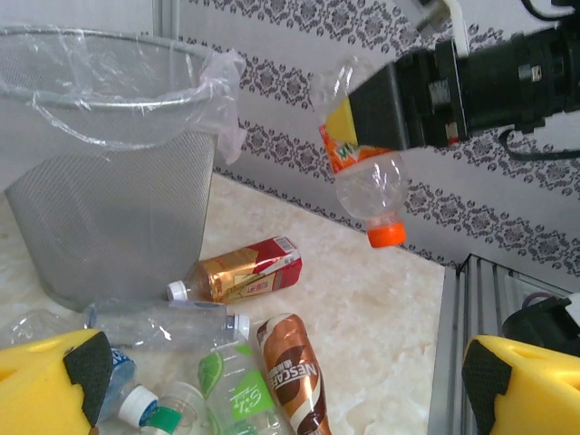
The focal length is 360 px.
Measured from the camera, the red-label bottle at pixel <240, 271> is 45.7 cm away.
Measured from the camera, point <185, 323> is 39.8 cm away.
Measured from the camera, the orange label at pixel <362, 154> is 27.3 cm away.
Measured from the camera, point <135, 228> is 37.0 cm away.
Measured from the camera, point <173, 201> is 38.2 cm away.
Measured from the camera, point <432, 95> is 22.8 cm away.
